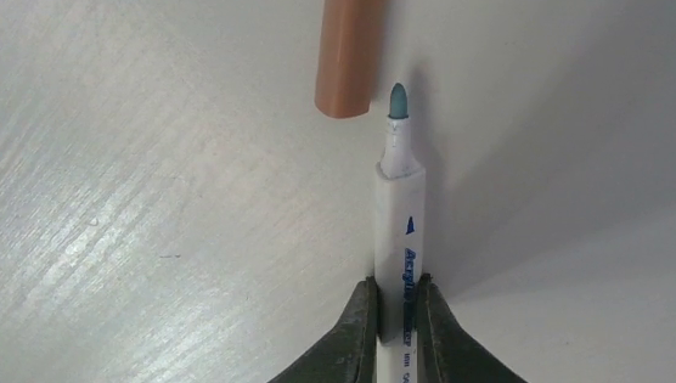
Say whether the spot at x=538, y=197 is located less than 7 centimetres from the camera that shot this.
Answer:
No
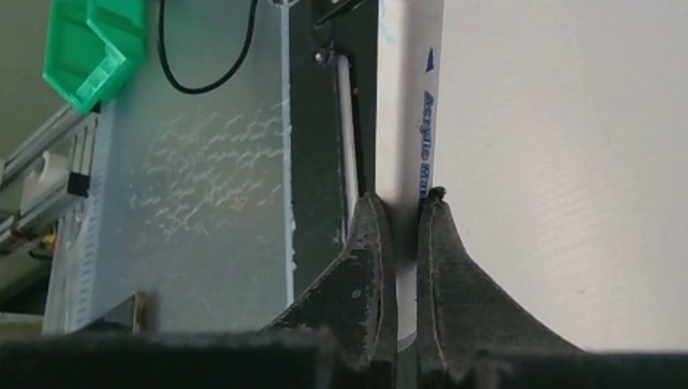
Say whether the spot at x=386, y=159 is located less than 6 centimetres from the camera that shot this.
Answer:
No
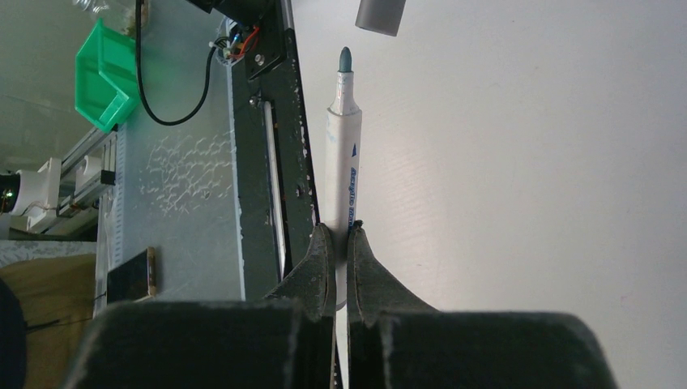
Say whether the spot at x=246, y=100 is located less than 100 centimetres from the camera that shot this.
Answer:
Yes
